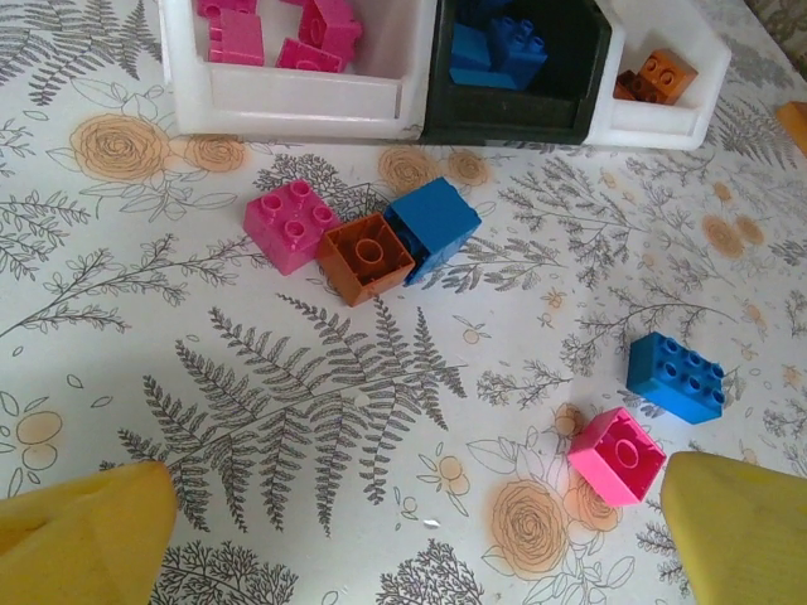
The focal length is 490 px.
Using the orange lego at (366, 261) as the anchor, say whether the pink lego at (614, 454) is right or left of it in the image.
right
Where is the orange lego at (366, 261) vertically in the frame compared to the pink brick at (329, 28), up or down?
down
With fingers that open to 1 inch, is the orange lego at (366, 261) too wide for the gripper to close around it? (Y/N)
Y
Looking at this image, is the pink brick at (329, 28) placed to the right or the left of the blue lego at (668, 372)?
left
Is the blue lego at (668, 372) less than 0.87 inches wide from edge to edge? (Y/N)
N
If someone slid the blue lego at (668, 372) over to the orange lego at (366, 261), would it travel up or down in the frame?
up
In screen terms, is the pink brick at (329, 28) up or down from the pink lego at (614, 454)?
up
